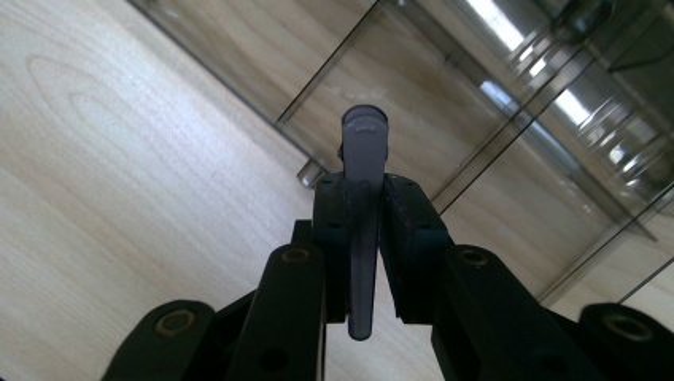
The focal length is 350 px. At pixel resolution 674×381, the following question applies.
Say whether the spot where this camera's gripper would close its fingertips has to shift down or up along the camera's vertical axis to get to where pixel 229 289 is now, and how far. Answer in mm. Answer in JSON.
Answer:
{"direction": "down", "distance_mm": 41}

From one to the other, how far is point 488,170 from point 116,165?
16.5cm

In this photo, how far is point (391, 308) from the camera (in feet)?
0.540

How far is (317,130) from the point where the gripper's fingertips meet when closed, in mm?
52

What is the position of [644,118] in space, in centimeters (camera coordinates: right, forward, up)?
(13.1, 14.6, 3.1)

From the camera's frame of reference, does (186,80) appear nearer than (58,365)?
Yes

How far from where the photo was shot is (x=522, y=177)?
5.99 inches

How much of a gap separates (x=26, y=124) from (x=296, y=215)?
124mm

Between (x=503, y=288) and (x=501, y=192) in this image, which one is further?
(x=501, y=192)

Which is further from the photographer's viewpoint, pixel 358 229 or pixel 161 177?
pixel 161 177

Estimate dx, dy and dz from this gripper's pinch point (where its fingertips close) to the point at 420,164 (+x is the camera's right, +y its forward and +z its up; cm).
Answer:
(2.8, 3.9, 1.8)

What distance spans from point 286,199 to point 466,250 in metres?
0.097

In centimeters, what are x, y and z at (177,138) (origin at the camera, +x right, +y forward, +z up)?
(-7.0, 15.1, 2.2)

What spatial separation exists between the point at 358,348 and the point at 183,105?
5.47 inches

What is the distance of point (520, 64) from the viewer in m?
0.143

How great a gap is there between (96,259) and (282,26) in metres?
0.136

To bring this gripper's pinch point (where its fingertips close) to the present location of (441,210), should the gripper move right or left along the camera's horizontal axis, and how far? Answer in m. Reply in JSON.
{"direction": "right", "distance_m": 0.038}

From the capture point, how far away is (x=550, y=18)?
0.457 feet

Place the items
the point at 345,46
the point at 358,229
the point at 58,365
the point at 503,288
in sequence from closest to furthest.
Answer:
the point at 503,288 < the point at 358,229 < the point at 345,46 < the point at 58,365

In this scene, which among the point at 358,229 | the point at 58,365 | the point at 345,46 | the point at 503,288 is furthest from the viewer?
the point at 58,365

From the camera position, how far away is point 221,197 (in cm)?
15.5

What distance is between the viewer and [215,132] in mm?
150

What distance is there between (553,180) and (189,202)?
163mm

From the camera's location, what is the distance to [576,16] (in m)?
0.088

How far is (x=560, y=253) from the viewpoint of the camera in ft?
0.521

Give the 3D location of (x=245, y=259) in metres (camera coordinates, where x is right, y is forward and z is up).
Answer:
(-0.042, 0.161, -0.032)

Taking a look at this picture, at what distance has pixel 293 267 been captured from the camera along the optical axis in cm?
6.7
